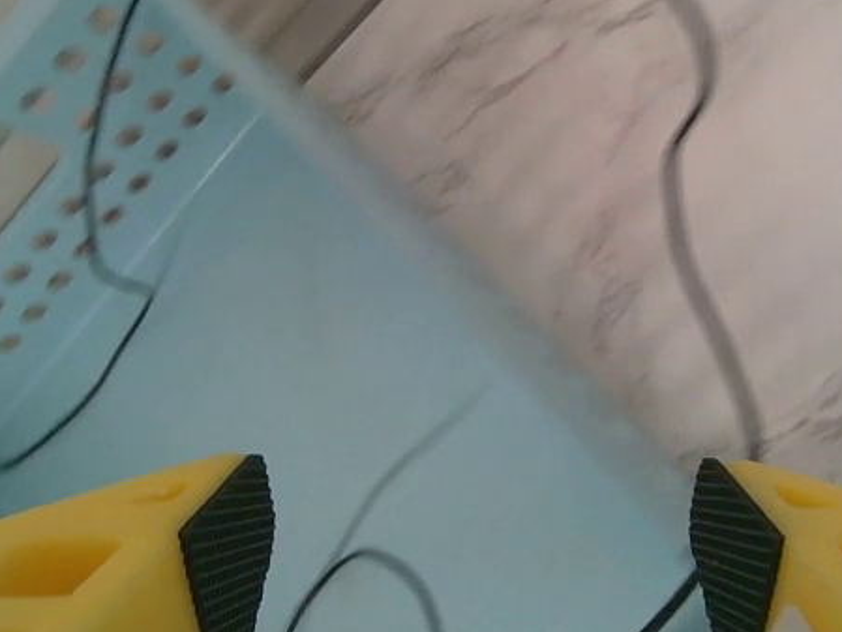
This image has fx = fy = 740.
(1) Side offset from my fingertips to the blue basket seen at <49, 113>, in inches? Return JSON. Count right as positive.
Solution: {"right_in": -4.8}
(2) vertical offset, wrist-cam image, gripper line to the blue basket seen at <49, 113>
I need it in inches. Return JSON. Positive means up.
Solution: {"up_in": 0.3}
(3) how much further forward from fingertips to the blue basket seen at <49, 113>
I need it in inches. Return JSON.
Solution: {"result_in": 5.0}
